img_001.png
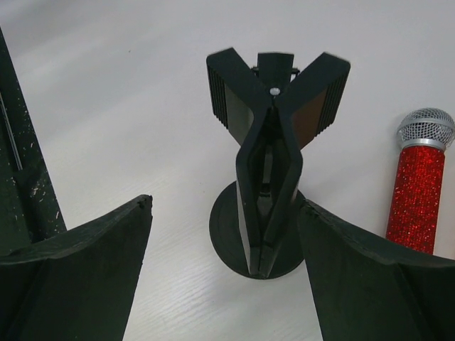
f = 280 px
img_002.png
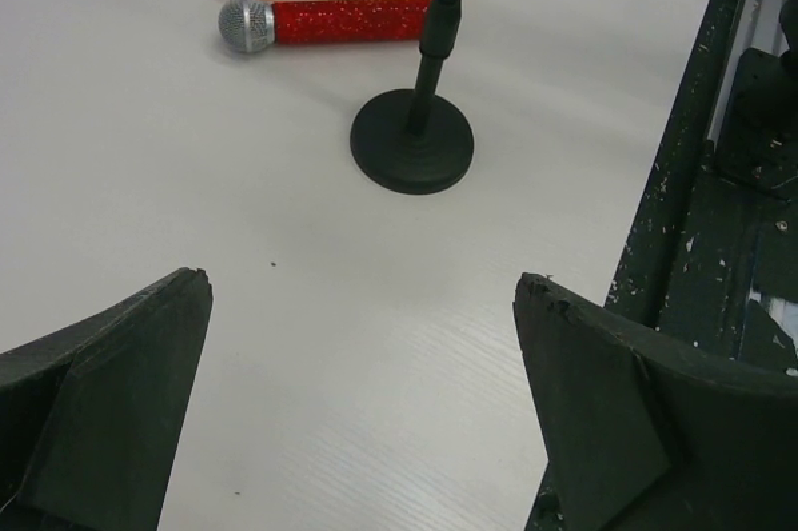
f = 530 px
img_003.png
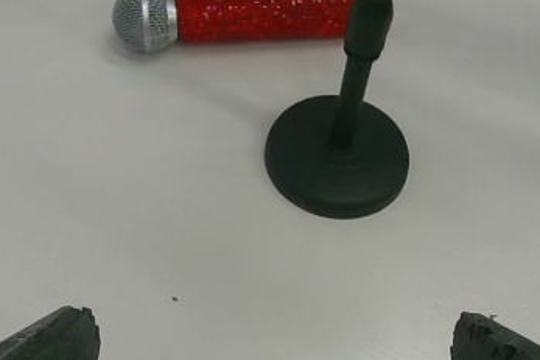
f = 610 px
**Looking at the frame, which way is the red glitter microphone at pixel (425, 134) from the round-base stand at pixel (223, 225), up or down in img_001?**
up

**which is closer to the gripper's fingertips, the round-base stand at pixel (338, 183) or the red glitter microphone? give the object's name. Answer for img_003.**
round-base stand

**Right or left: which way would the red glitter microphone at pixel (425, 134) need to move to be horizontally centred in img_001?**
left

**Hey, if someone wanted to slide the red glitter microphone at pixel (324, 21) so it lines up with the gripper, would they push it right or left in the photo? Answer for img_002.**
right

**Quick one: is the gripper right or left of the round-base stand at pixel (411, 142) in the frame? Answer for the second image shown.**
left

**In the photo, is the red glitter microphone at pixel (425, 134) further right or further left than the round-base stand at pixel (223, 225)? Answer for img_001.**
right

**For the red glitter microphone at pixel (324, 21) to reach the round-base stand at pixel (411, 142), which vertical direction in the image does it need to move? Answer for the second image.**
down

